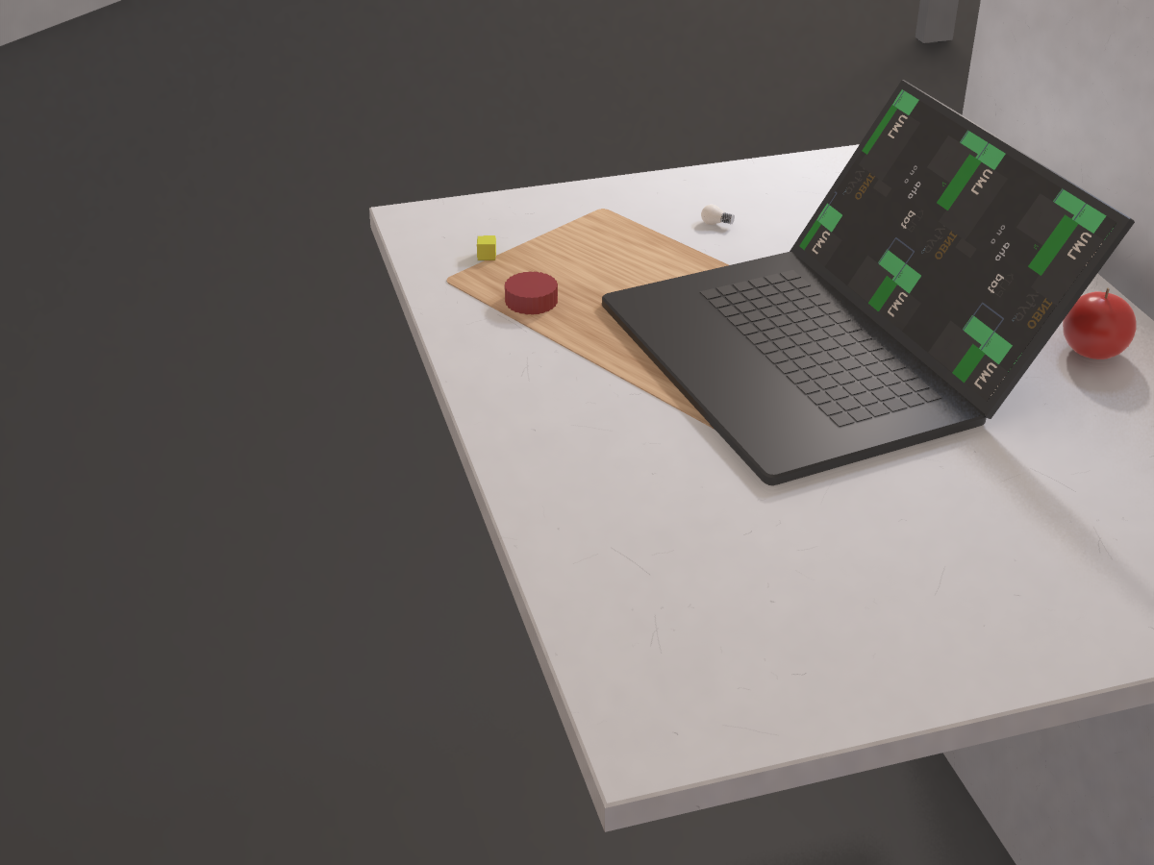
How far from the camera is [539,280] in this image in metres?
1.53

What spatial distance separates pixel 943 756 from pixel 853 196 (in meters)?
1.04

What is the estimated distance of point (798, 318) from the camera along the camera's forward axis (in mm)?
1478

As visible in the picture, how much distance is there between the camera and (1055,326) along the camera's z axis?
4.315 ft

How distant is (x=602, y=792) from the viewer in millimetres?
1001

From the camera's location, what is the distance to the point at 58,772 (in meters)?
2.21

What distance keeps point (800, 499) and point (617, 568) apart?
182 mm

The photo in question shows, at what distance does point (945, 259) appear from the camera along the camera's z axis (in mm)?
1426

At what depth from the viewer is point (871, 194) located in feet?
5.00

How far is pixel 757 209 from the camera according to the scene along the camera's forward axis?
5.593 ft

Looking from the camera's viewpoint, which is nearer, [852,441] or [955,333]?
[852,441]

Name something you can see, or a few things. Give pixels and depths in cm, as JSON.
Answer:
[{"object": "block", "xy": [487, 248], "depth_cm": 159.3}, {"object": "bulb", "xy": [715, 215], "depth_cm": 165.7}]

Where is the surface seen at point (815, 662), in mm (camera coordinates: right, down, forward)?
(178, 171, 1103)

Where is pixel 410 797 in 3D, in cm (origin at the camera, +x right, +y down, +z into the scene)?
(-24.4, 53.4, 217.0)

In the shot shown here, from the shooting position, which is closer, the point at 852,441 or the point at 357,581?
the point at 852,441

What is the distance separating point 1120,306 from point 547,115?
2934 mm

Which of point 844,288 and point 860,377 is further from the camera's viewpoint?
point 844,288

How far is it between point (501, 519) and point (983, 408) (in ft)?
1.49
